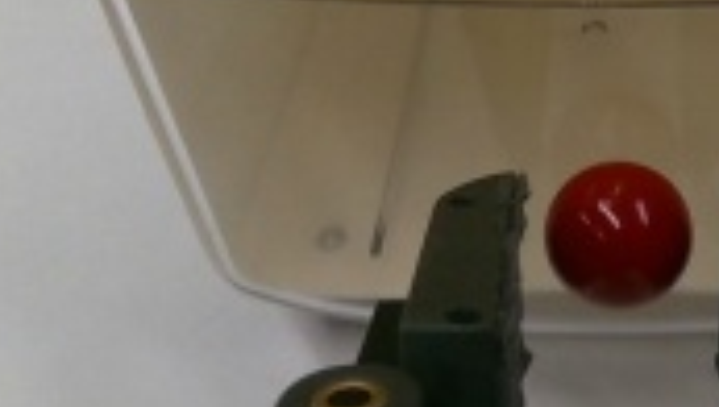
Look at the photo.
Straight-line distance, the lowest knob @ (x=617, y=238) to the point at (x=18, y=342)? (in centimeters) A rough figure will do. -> 13 cm.
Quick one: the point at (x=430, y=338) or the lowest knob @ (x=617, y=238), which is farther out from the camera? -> The lowest knob @ (x=617, y=238).
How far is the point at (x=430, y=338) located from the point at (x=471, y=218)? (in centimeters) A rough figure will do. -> 2 cm.
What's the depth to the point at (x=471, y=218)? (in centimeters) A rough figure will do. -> 9 cm.
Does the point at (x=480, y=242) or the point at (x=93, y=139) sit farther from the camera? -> The point at (x=93, y=139).
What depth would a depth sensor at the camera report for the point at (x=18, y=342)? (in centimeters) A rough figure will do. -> 18 cm.
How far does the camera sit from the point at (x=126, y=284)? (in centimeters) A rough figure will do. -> 19 cm.
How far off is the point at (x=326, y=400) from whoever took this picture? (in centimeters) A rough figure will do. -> 7 cm.
